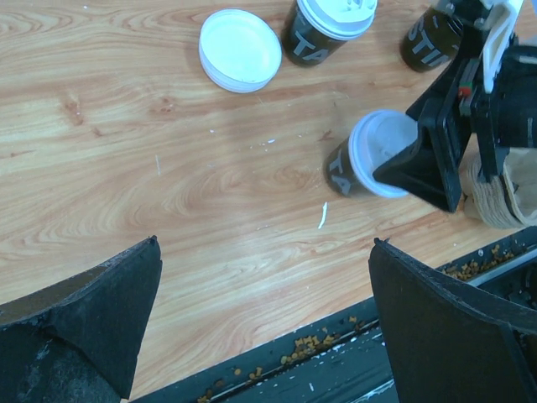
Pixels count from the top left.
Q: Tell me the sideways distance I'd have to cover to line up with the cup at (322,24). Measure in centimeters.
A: Estimate: 5.5cm right.
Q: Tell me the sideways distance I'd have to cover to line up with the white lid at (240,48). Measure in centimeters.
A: Estimate: 3.1cm left.
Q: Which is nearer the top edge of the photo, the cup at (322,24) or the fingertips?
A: The cup at (322,24) is nearer the top of the photo than the fingertips.
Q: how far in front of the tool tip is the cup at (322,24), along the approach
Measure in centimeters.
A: Roughly 29.0cm.
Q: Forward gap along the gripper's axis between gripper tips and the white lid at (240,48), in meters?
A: Estimated 0.311m.
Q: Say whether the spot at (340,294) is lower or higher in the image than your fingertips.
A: The spot at (340,294) is lower in the image.
